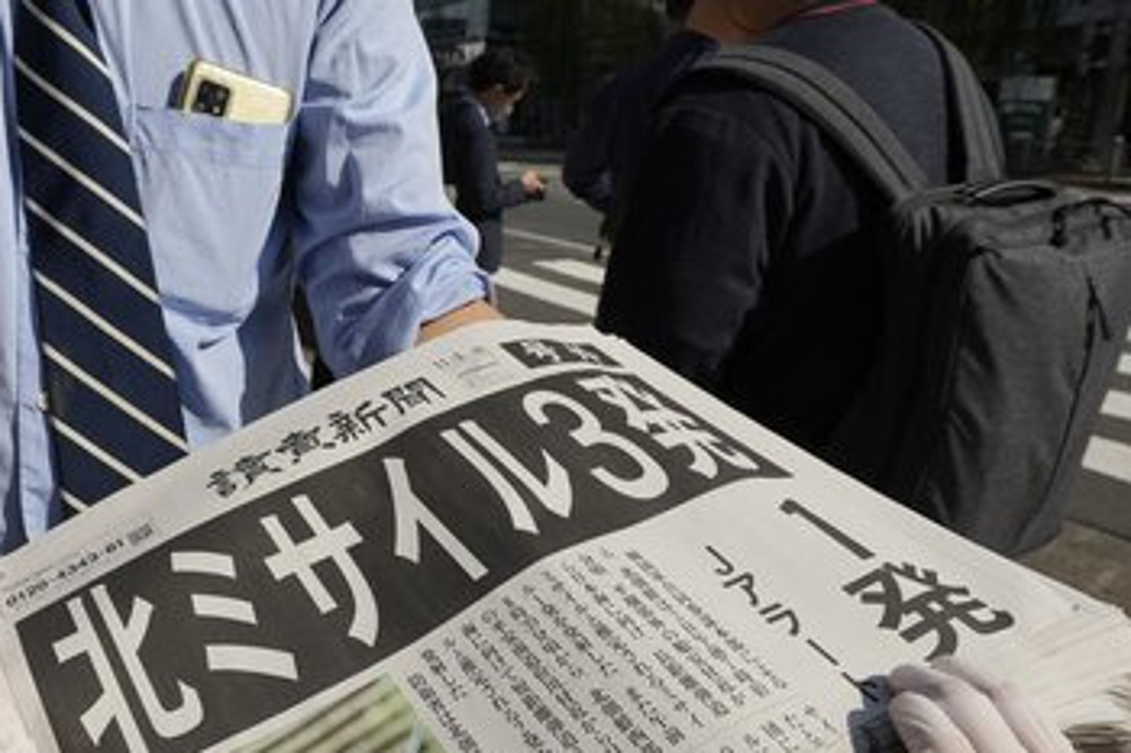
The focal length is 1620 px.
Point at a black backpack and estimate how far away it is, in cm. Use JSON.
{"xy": [974, 315], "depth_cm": 110.0}
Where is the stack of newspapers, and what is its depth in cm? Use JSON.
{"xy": [444, 712], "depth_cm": 72.5}
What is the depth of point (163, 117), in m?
0.902
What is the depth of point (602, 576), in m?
0.743
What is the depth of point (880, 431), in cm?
119.1
